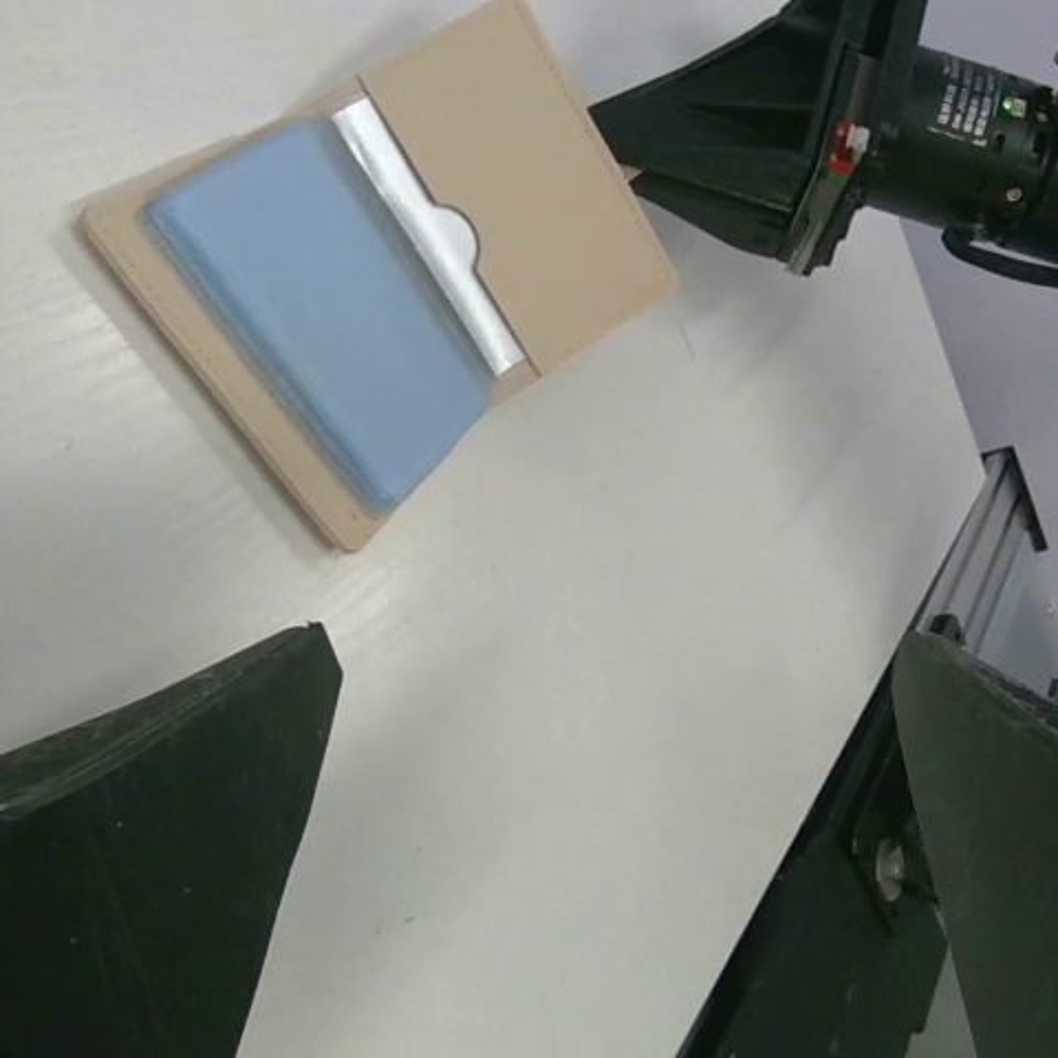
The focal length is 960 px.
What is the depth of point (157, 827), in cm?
9.7
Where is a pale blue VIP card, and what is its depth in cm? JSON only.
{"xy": [281, 236], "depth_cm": 25.1}
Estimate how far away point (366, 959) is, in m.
0.252
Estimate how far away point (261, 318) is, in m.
0.244
